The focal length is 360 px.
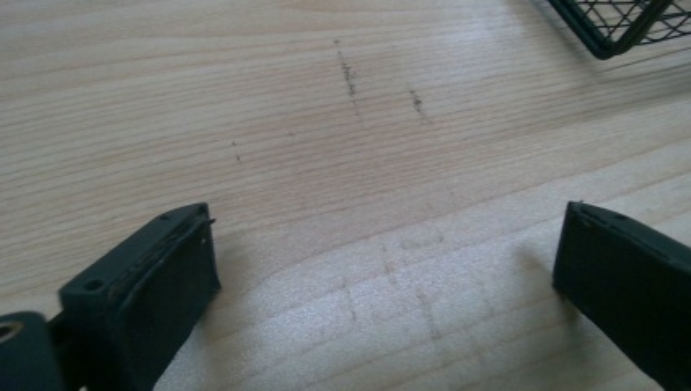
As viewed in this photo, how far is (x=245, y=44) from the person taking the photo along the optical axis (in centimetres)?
14.4

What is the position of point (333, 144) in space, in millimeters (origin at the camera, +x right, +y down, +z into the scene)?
(-4, -18, 123)

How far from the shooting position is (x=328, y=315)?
0.326ft

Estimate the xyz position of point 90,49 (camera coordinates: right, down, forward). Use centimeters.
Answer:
(-10.5, -6.0, 14.5)

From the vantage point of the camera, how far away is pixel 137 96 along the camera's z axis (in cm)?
13.3

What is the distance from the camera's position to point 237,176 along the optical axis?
4.65 inches

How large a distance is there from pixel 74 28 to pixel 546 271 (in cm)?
20.5

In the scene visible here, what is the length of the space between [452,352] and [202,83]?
126mm

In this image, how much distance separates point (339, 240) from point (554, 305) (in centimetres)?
6.2

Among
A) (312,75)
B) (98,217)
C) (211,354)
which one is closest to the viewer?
(211,354)

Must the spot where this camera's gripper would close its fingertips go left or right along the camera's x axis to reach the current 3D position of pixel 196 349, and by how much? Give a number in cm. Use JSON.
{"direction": "left", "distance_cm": 4.6}

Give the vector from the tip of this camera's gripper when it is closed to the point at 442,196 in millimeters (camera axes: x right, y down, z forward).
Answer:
(22, -7, 1)

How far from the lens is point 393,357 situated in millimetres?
94

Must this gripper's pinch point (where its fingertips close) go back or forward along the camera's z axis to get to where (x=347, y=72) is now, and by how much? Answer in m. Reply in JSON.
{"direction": "forward", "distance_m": 0.023}

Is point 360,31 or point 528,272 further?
point 360,31

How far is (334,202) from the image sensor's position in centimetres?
11.4

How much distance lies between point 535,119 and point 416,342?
0.09 meters

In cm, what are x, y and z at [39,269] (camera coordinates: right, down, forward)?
(-9.3, 2.2, 10.6)

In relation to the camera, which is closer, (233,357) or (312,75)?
(233,357)

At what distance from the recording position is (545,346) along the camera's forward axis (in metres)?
0.10

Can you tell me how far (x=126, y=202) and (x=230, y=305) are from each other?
5.0cm

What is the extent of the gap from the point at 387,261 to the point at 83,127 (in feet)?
0.39

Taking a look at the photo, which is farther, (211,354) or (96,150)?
(96,150)

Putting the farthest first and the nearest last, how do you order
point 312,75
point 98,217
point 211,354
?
point 312,75 → point 98,217 → point 211,354

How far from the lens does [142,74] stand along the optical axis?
138 mm

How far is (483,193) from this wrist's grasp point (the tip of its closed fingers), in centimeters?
3.6

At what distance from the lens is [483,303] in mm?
100
